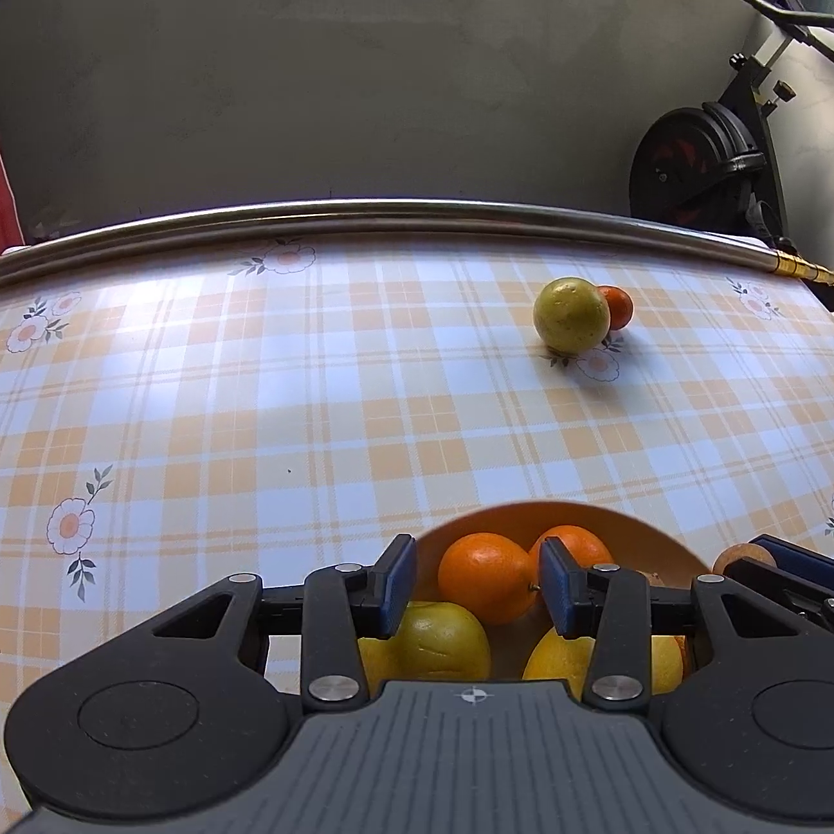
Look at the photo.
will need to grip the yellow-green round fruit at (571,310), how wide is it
46 mm
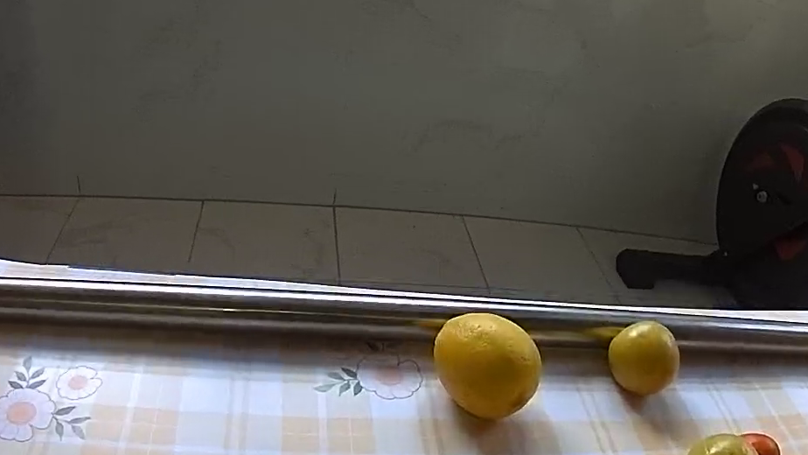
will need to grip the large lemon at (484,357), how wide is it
58 mm
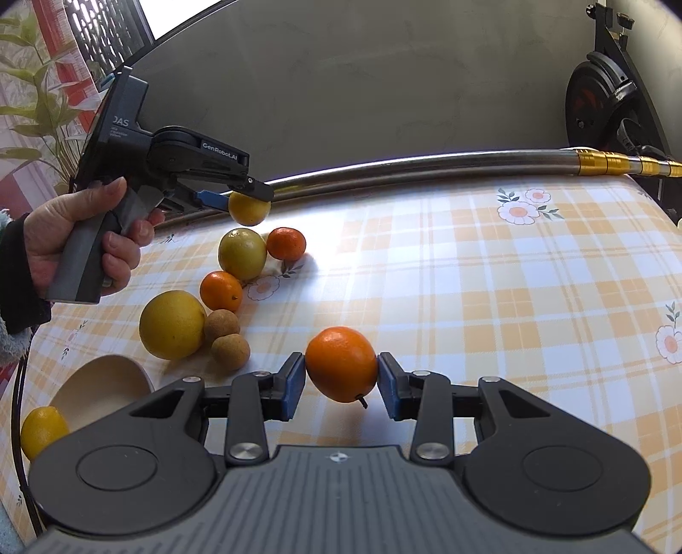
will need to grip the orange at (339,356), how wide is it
33 mm
